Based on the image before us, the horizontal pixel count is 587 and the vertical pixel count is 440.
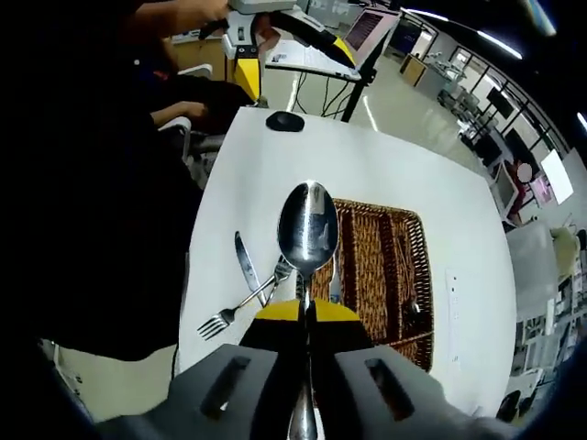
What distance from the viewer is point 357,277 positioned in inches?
11.33

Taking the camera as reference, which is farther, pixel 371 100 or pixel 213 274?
pixel 371 100

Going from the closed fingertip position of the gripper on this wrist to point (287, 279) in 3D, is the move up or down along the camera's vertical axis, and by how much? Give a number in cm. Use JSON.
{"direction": "down", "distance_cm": 5.4}

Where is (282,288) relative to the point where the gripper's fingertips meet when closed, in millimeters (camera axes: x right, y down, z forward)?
(-49, 68, 176)

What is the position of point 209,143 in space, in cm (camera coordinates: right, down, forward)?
(-41.5, -30.8, 73.6)

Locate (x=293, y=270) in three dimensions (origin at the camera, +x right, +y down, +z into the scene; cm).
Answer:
(-1.8, 9.8, 32.2)

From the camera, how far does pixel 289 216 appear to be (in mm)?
137

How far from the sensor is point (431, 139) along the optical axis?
248.2 centimetres

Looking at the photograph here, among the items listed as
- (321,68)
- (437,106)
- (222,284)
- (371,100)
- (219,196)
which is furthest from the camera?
(437,106)

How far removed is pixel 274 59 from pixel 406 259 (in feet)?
2.004

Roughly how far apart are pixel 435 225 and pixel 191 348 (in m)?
0.618

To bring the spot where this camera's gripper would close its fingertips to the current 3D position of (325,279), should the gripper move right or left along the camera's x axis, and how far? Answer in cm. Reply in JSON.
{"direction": "right", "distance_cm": 2.4}

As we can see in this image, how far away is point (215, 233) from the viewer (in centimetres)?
32.1

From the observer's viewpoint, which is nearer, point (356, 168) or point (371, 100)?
point (356, 168)

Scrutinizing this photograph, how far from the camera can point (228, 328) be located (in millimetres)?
253

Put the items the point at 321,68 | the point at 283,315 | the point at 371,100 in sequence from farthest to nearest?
the point at 371,100 → the point at 321,68 → the point at 283,315

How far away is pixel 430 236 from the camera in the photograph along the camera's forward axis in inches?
16.72

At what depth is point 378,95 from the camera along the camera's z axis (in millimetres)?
2719

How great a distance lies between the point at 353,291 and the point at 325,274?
6.0cm

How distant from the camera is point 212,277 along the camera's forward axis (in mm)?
285

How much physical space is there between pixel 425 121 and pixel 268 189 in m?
3.696

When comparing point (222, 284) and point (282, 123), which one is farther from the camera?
point (282, 123)

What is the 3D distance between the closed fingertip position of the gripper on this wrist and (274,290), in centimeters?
19.5

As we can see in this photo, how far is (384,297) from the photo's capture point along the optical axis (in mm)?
319

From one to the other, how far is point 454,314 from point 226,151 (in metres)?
0.697

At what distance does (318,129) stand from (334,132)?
0.150 feet

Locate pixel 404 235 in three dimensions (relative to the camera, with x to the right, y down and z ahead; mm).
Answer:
(224, 48, 395)
